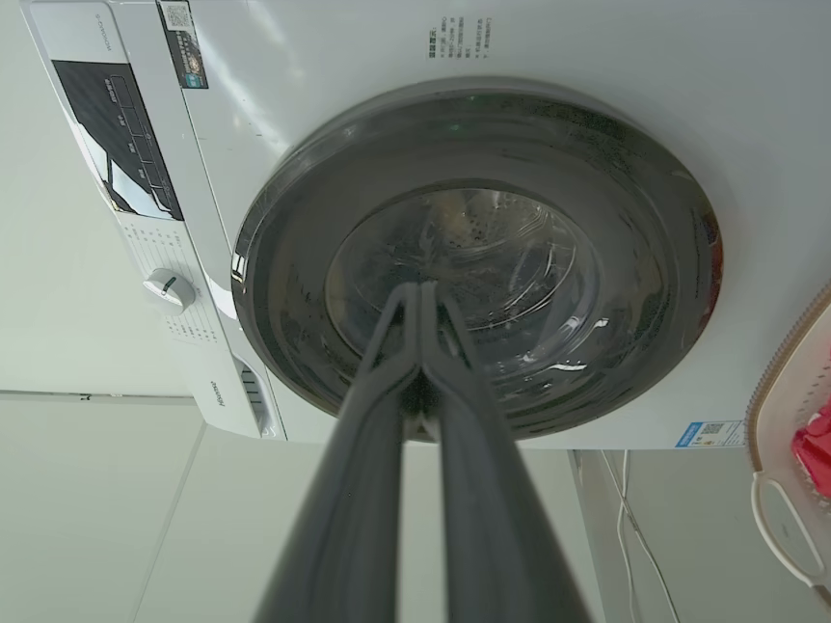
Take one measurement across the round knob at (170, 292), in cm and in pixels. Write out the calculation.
Actual size ≈ 5.3 cm
Edge pixels: (150, 274), (187, 307)
Apparent size = √((187 - 150)² + (307 - 274)²) = 50 px
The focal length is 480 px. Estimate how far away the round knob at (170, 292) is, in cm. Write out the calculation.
Distance from the camera = focal length × actual size / apparent size = 480 × 5.3 / 50 = 50.9 cm
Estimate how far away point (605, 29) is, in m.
0.353
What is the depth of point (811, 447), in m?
0.479
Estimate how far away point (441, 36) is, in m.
0.358
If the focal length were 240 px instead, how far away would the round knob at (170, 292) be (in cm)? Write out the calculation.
Distance from the camera = focal length × actual size / apparent size = 240 × 5.3 / 50 = 25.4 cm
